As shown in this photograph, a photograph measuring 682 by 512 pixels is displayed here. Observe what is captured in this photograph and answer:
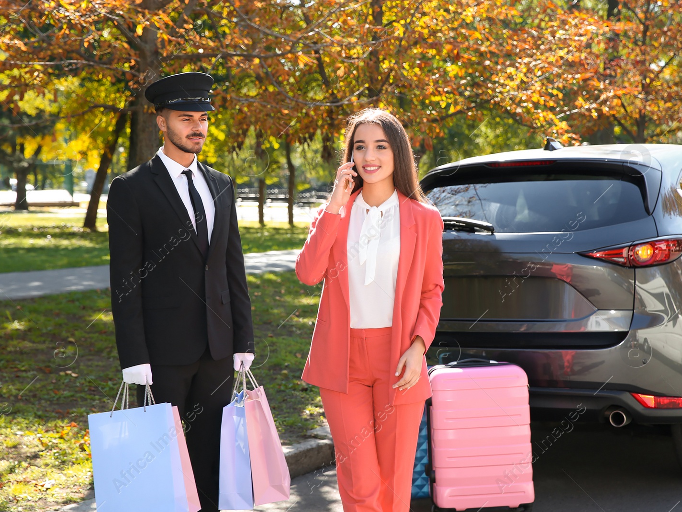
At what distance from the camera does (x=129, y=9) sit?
5917 millimetres

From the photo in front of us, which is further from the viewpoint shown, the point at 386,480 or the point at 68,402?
the point at 68,402

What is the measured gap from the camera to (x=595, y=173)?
4180 mm

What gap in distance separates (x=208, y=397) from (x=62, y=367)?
13.7 feet

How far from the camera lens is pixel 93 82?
1714 centimetres

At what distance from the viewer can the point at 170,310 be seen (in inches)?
123

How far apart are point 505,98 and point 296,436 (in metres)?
4.82

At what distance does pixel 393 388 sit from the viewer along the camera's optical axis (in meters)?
2.82

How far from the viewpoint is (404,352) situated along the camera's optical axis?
285 cm

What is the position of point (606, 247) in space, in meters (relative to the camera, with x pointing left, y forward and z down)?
(-1.41, 3.88, -0.04)

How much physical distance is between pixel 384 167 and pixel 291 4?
5.55 metres

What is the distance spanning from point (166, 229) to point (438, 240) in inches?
44.8

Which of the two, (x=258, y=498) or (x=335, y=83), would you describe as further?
(x=335, y=83)

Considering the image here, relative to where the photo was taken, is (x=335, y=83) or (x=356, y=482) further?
(x=335, y=83)

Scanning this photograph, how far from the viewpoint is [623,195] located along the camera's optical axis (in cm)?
405

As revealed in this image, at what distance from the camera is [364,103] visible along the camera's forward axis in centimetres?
738

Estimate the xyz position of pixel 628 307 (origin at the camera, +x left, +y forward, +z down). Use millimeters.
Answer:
(-1505, 3826, 268)

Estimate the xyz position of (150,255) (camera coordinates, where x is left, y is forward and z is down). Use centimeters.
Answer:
(79, 308, 0)

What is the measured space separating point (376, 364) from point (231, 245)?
0.92 meters

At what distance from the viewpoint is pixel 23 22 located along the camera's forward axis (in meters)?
6.50

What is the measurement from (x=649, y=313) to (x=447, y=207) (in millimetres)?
1328

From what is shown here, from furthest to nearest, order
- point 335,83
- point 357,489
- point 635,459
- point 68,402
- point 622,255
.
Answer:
point 335,83
point 68,402
point 635,459
point 622,255
point 357,489

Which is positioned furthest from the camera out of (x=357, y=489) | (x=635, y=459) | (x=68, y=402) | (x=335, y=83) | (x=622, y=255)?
(x=335, y=83)
